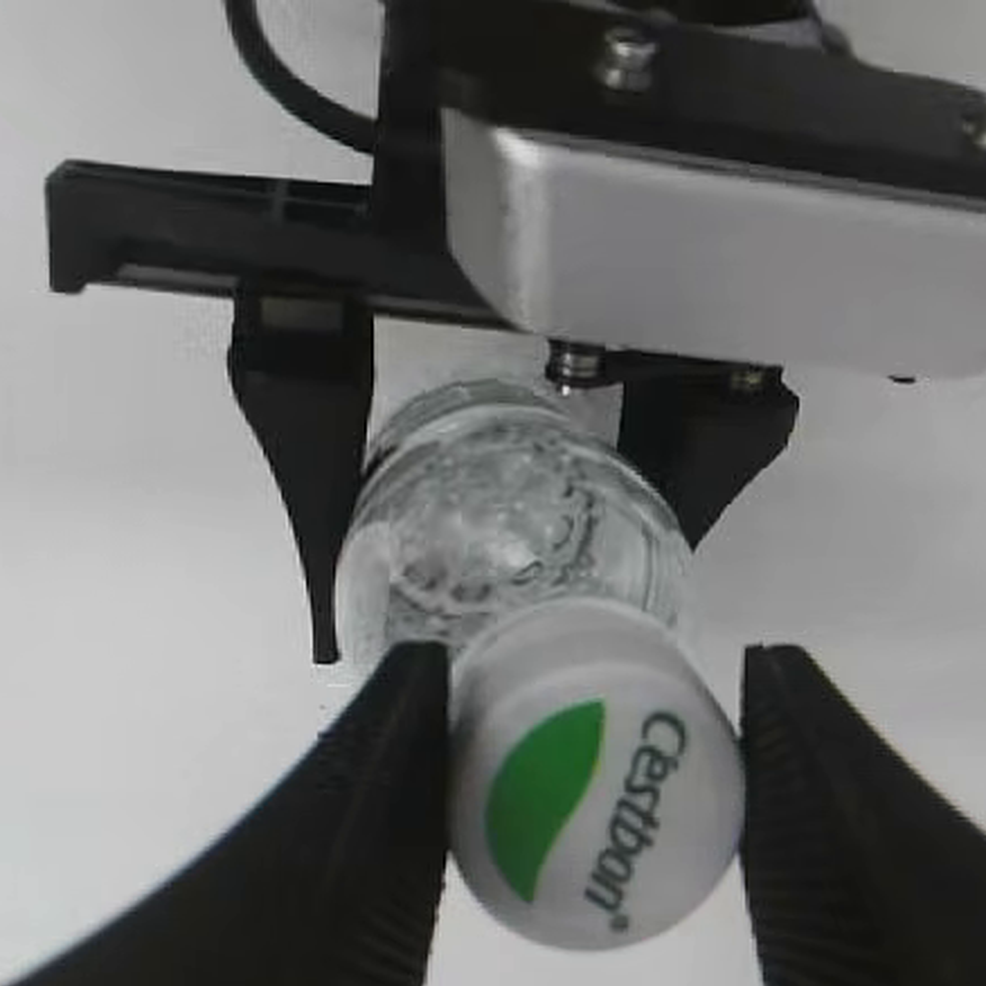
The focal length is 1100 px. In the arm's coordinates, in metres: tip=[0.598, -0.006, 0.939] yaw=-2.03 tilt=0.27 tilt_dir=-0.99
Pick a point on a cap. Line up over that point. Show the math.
Cap: at (588, 784)
Spot straight below the gripper: (600, 730)
Gap right in the image ≈ -0.004 m
Gap up in the image ≈ 0.002 m
Image right, in the arm's axes = (cos(yaw), sin(yaw)) = (cos(-2.03), sin(-2.03)) = (-0.443, -0.896)
Image up, in the arm's axes = (-sin(yaw), cos(yaw)) = (0.896, -0.443)
Move = gap right · image right + gap up · image up = -0.004 · (-0.443, -0.896) + 0.002 · (0.896, -0.443) = (0.004, 0.003) m
New position = tip + move = (0.598, -0.006) + (0.004, 0.003) = (0.602, -0.003) m
Distance to move = √(0.004² + 0.003²) = 0.005 m
Lined up before the move (within 0.02 m)? 0.005 < 0.02, so yes
